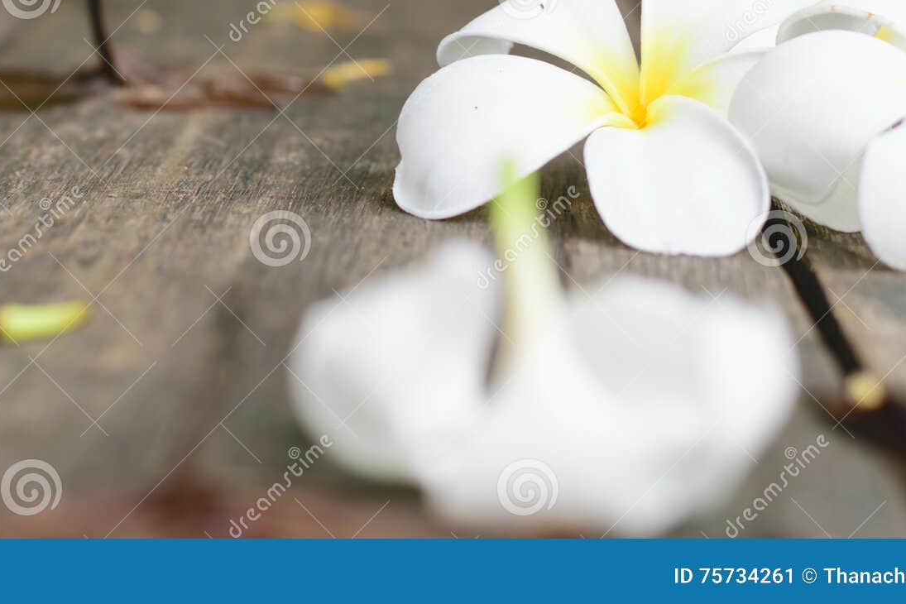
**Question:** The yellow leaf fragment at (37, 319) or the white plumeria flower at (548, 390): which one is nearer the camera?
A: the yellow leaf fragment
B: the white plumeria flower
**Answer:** B: the white plumeria flower

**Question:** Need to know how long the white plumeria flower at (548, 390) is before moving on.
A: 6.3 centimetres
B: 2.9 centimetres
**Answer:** A: 6.3 centimetres

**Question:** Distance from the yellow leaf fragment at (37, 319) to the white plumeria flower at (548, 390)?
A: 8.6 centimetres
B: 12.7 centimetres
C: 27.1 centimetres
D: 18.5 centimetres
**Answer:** A: 8.6 centimetres

